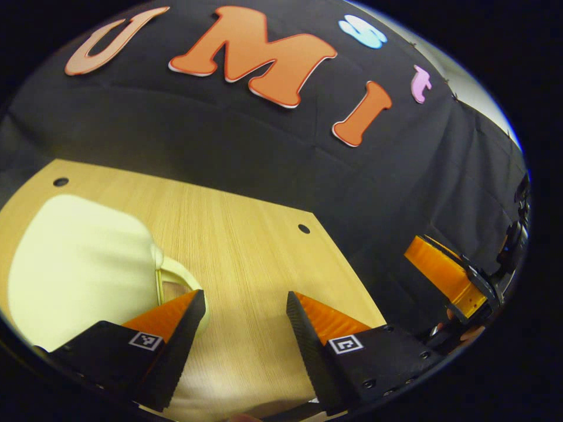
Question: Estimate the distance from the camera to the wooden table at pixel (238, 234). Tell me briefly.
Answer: 0.502 m.

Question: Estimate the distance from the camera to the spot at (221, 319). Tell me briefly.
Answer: 0.275 m.

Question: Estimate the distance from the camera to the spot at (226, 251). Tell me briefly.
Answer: 0.429 m.

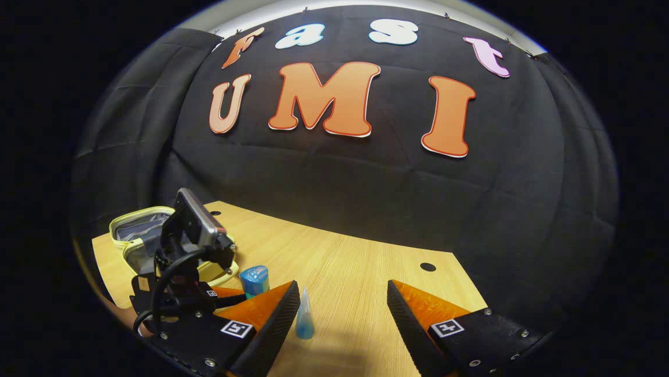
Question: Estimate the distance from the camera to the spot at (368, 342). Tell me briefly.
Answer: 0.223 m.

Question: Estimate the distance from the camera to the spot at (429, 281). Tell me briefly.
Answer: 0.430 m.

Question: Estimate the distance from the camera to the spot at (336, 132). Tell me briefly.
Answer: 0.586 m.

